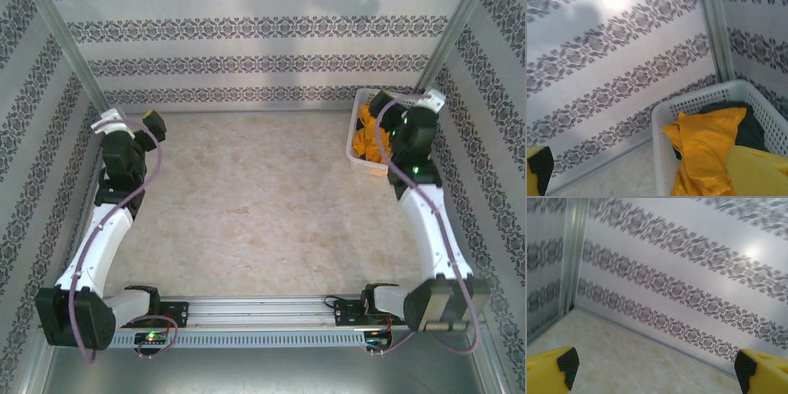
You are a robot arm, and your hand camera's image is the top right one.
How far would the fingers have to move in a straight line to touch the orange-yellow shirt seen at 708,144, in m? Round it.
Around 0.34 m, I'd say.
